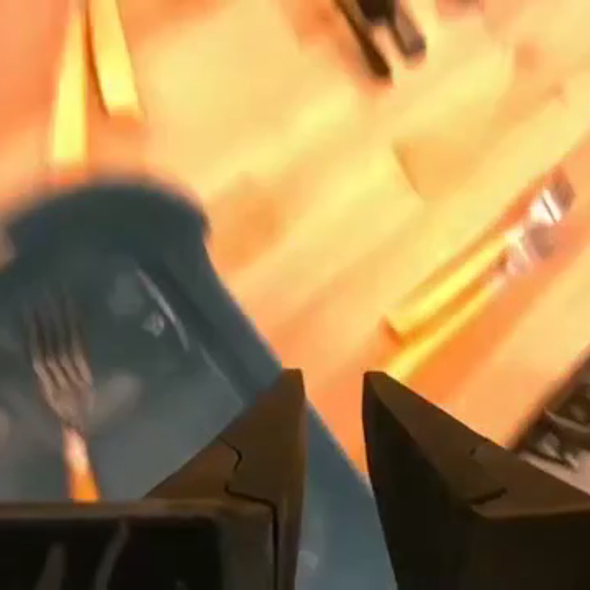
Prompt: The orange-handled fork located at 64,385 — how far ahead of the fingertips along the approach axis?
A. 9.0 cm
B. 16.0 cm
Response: B.

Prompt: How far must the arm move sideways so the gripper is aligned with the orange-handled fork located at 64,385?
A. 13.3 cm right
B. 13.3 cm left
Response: B.

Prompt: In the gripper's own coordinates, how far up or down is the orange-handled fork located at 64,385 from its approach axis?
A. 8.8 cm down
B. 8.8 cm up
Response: A.

